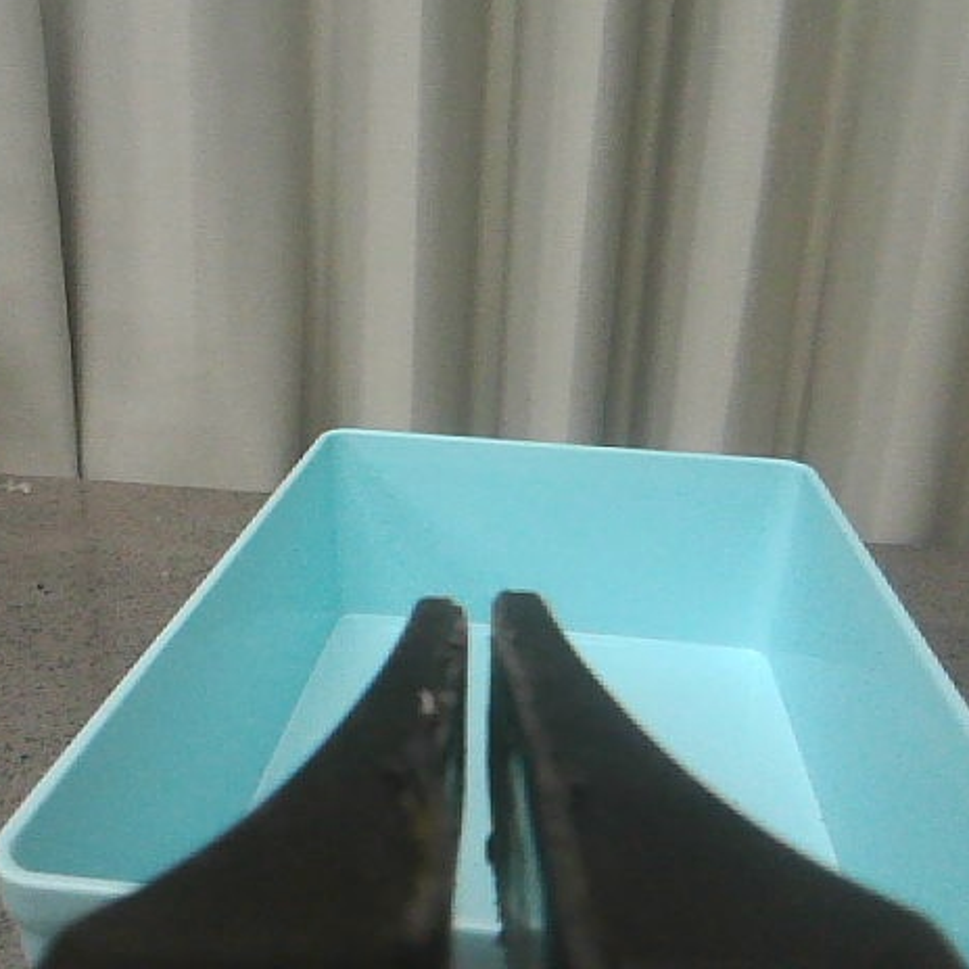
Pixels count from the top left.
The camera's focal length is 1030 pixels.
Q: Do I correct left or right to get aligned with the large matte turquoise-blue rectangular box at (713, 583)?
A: The large matte turquoise-blue rectangular box at (713, 583)? right.
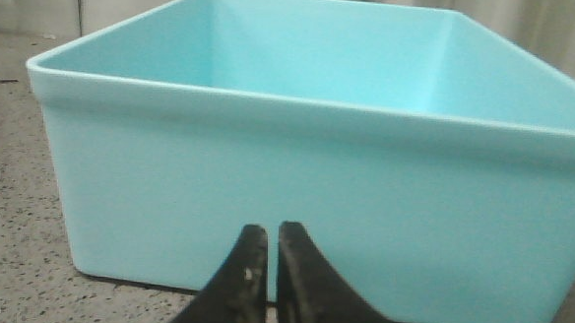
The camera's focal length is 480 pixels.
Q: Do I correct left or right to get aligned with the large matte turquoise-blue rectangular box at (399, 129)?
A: The large matte turquoise-blue rectangular box at (399, 129)? right.
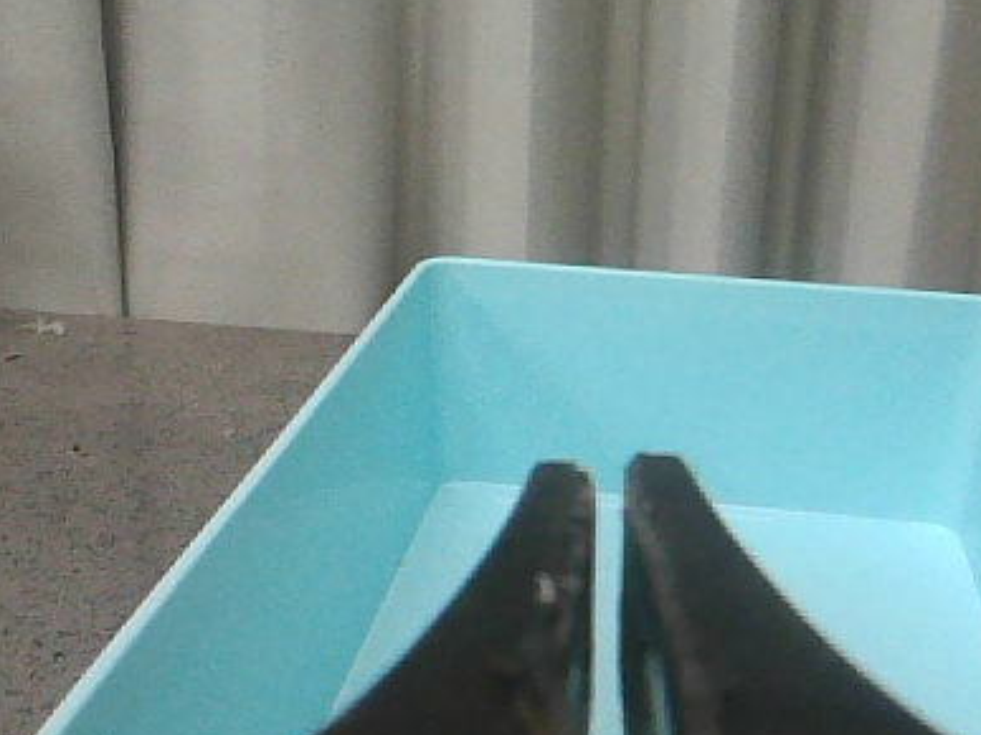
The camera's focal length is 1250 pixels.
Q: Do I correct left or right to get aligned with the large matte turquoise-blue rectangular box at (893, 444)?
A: The large matte turquoise-blue rectangular box at (893, 444)? right.
